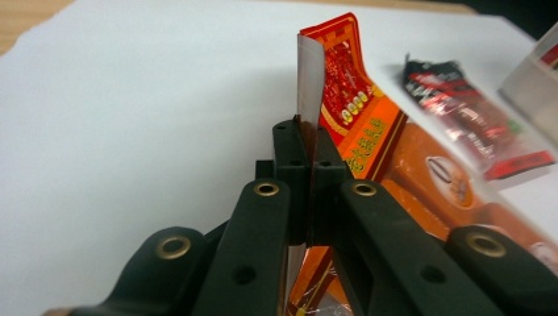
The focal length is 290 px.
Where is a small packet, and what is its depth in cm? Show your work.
Pixel: (479, 127)
Edges: (407, 59), (523, 171)
Size in the image = √((523 - 407)² + (171 - 59)²) = 161 px
Physical size ≈ 15.1 cm
Distance from the camera = focal length × physical size / size in the image = 290 × 15.1 / 161 = 27.2 cm
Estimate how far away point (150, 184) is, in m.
0.154
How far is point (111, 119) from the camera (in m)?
0.172
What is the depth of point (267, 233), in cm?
6.2
